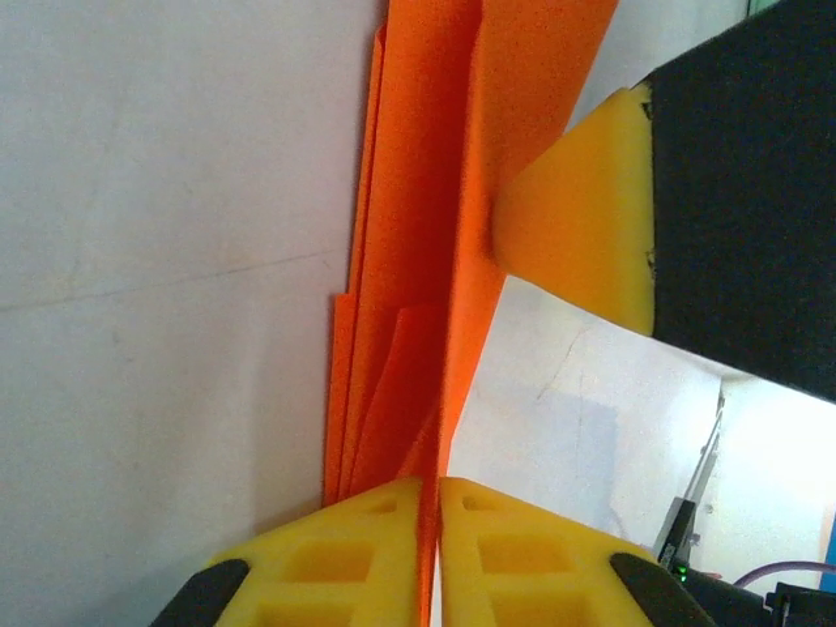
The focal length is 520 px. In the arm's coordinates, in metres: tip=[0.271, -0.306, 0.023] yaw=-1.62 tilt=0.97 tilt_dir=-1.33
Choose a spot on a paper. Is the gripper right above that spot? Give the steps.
Paper: at (418, 196)
Where the gripper would land: (388, 488)
Gap right in the picture ~ 0.005 m
Gap up in the picture ~ 0.055 m
Picture right, in the arm's axes = (cos(yaw), sin(yaw)) = (cos(-1.62), sin(-1.62)) = (-0.049, -0.999)
Picture up, in the arm's axes = (-sin(yaw), cos(yaw)) = (0.999, -0.049)
Move = gap right * picture right + gap up * picture up = 0.005 * (-0.049, -0.999) + 0.055 * (0.999, -0.049) = (0.055, -0.008) m
Goal = tip + move = (0.271, -0.306) + (0.055, -0.008) = (0.326, -0.314) m
Length of the move = sqrt(0.055**2 + (-0.008)**2) = 0.056 m
Lined up (within 0.02 m)? 0.056 >= 0.02, so no
